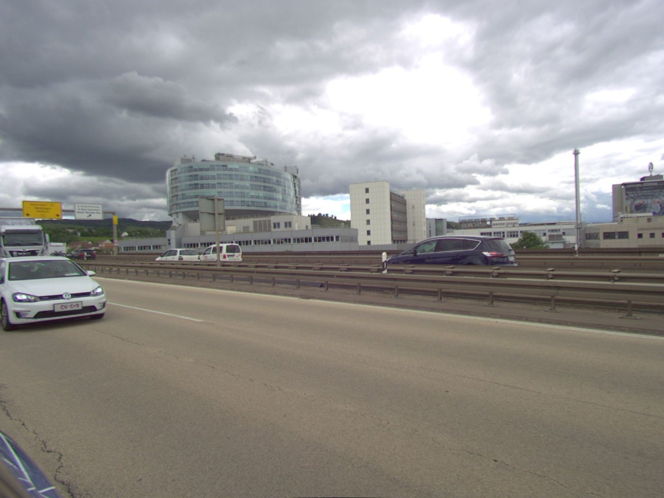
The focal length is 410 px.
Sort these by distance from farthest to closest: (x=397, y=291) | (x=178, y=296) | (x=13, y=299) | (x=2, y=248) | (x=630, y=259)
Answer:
(x=2, y=248)
(x=630, y=259)
(x=178, y=296)
(x=397, y=291)
(x=13, y=299)

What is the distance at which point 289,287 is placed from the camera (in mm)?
14287

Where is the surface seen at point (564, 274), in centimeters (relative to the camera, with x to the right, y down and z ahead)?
(557, 60, 978)

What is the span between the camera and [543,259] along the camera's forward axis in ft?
37.4

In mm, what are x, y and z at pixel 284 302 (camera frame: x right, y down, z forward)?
(-1280, 1408, 11275)

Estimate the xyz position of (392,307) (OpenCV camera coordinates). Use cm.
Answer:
(146, 136, 993)

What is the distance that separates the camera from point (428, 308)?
9553mm

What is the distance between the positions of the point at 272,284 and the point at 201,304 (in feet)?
14.9

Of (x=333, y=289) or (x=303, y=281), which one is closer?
(x=333, y=289)

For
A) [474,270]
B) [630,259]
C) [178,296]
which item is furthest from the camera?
[630,259]

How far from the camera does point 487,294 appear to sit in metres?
10.2

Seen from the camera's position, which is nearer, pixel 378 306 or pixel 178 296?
pixel 378 306

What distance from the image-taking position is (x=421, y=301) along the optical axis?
10.4m

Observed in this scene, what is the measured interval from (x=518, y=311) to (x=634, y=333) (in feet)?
7.04

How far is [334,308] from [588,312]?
5369 mm

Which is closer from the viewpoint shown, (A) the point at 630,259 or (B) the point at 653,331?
(B) the point at 653,331

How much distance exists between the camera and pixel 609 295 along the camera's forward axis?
7.59m

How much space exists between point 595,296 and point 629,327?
90cm

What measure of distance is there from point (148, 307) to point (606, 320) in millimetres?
10408

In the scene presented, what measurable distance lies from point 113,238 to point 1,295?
6334cm

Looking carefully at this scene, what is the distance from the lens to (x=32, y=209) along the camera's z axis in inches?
2314

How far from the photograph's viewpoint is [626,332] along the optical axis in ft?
21.8

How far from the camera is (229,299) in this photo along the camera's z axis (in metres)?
12.2
